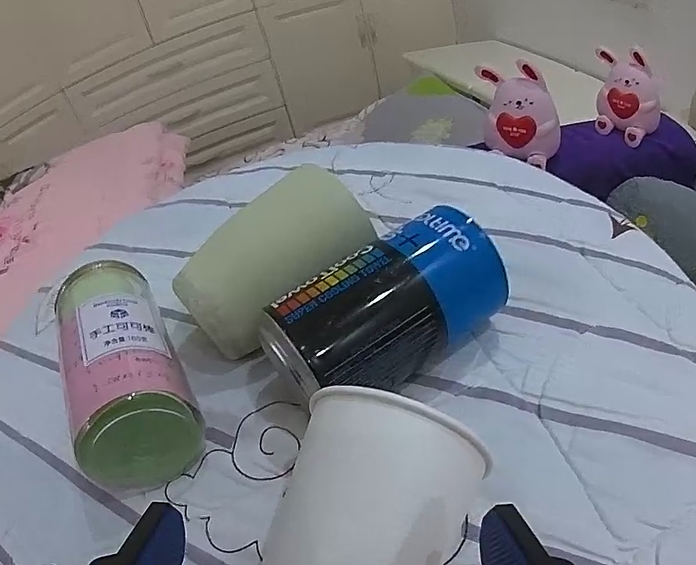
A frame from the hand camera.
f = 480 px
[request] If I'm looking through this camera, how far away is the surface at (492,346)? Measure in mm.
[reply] Approx. 242 mm
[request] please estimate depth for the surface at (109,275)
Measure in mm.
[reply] Approx. 267 mm
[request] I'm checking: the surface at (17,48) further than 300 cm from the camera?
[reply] No
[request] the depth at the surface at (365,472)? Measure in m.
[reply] Approx. 0.137 m
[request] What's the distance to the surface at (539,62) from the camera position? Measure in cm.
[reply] Approx. 137.5 cm
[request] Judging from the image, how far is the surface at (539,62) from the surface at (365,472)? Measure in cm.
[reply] Approx. 159.2 cm
